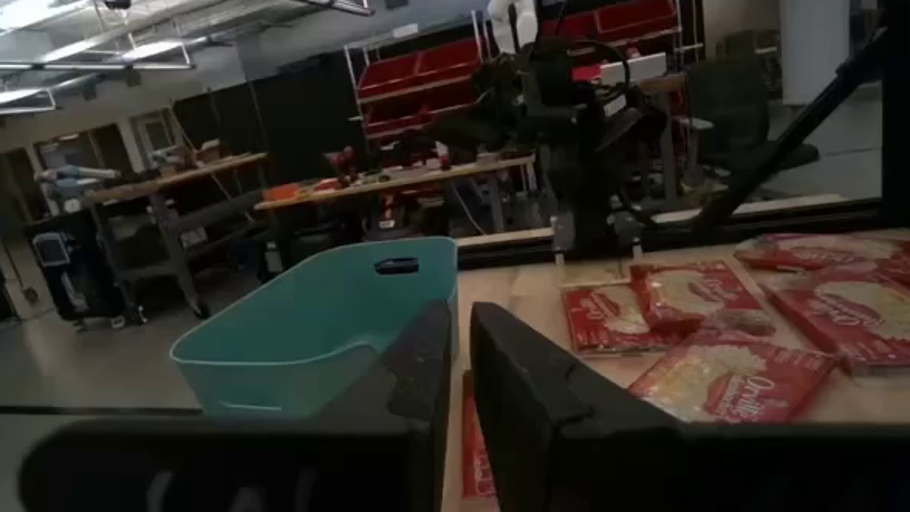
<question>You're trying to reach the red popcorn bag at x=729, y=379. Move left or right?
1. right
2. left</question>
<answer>1.</answer>
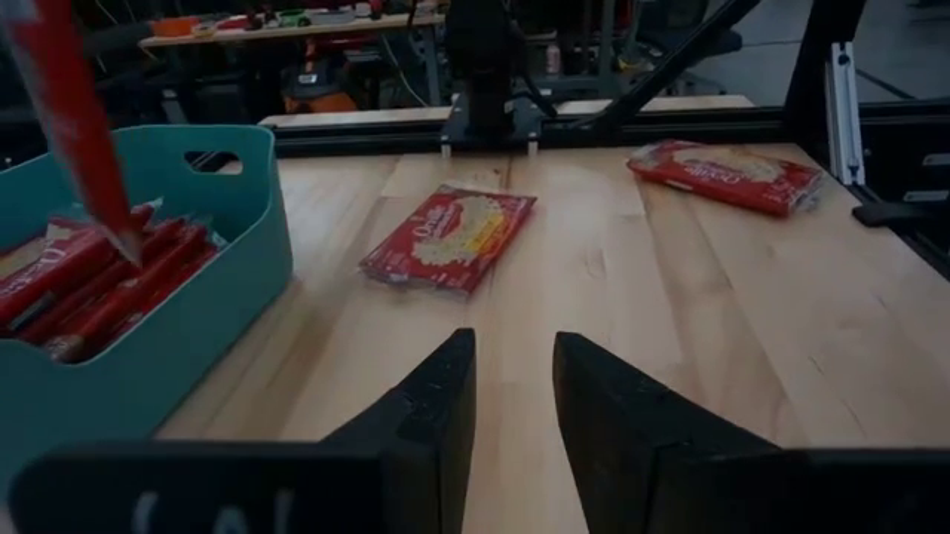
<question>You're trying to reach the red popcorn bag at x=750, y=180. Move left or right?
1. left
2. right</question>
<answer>2.</answer>
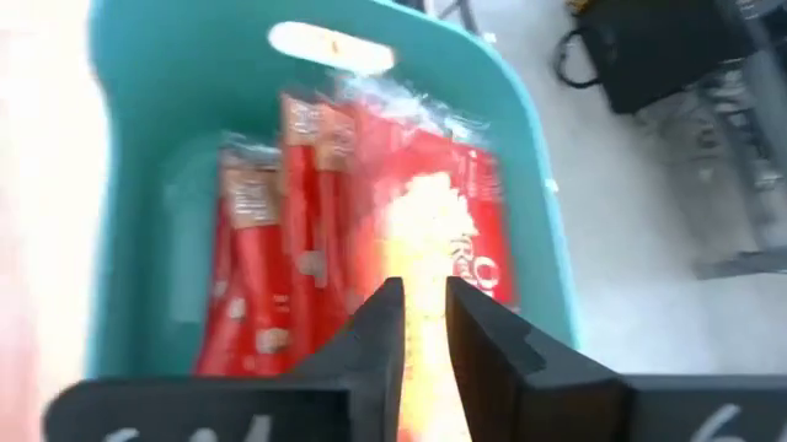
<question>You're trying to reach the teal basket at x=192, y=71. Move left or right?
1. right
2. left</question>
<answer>2.</answer>
